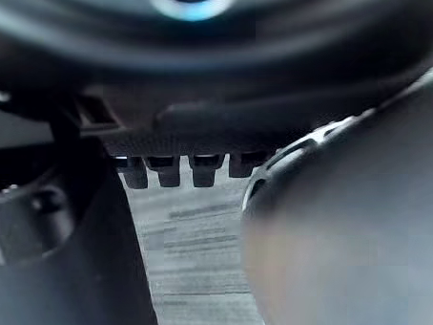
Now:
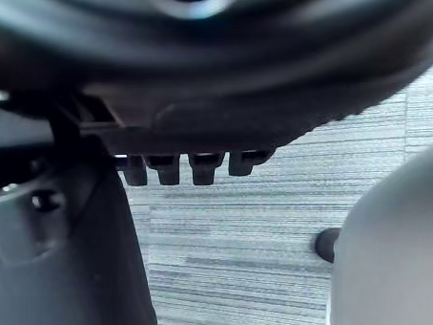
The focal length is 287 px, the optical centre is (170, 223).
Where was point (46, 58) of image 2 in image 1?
on the gripper
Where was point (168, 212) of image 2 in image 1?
hidden
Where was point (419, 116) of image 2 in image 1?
hidden
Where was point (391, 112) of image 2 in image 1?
hidden
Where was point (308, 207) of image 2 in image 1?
hidden
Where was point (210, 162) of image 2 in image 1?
on the gripper
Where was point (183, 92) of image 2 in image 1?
on the gripper
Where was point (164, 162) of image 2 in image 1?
on the gripper
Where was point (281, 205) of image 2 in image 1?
hidden
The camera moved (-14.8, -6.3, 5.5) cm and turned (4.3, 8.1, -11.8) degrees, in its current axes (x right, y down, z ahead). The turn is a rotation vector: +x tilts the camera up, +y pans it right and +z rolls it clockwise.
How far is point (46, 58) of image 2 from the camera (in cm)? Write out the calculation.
Same point in image 1: it moves with the camera, so can't triangulate
Estimated depth ≈ 4.6 cm
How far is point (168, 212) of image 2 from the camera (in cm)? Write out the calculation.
Same point in image 1: hidden, so can't triangulate
Estimated depth ≈ 66.4 cm
